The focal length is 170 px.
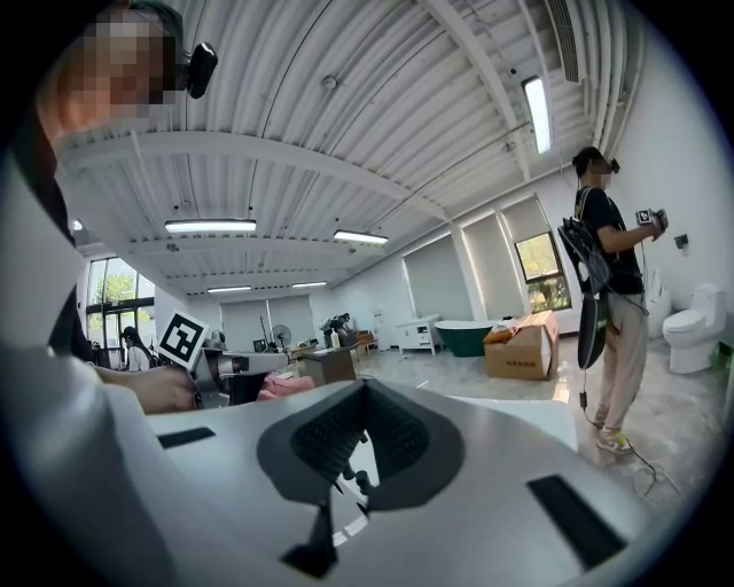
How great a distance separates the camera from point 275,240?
3060 mm

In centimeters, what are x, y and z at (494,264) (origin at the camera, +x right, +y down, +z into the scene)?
(255.4, -61.5, 305.1)

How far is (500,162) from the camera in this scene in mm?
1934

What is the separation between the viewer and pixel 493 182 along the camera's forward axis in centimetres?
247.3

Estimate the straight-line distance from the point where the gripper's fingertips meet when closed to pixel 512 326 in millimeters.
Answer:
2422

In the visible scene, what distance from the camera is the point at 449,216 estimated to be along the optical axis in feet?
10.93

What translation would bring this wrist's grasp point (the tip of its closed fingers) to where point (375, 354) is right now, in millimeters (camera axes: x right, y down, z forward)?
(171, 1618, 4504)

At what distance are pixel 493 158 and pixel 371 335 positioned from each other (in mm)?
5036

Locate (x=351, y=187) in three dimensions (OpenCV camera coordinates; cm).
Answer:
(-26.1, -154.4, 225.1)

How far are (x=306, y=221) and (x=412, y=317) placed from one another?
3.39 meters

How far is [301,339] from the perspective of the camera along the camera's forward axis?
5.03 metres

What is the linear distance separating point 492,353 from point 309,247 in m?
3.70

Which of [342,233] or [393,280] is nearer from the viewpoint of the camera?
[342,233]

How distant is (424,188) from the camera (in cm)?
241.8

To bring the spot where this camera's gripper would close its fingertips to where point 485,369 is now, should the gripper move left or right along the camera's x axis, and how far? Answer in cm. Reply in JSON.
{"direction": "right", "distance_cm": 172.8}

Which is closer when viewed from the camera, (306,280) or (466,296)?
(466,296)

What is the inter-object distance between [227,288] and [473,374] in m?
5.95

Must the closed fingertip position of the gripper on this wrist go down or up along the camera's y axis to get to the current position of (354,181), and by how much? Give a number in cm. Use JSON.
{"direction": "up", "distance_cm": 144.8}

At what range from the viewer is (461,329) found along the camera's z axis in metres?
2.88

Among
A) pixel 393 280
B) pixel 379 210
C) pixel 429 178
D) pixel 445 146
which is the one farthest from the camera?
pixel 393 280

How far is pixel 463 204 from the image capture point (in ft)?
9.96

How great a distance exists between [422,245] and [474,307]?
1944 mm

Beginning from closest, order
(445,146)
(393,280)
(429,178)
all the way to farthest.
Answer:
(445,146) → (429,178) → (393,280)

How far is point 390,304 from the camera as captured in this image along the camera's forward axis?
4989 millimetres

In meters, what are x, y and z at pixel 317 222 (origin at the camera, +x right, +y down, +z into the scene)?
(-0.963, -1.311, 2.962)

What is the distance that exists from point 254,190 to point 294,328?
13.505 feet

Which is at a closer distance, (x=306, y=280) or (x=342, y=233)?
(x=342, y=233)
